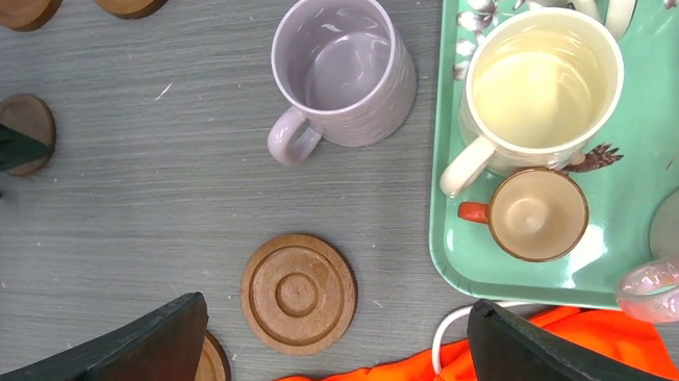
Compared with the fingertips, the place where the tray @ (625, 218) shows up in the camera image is higher.
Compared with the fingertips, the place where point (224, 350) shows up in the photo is lower.
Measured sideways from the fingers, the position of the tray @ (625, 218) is 21.9 cm to the right.
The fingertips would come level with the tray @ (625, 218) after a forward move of 15.6 cm.
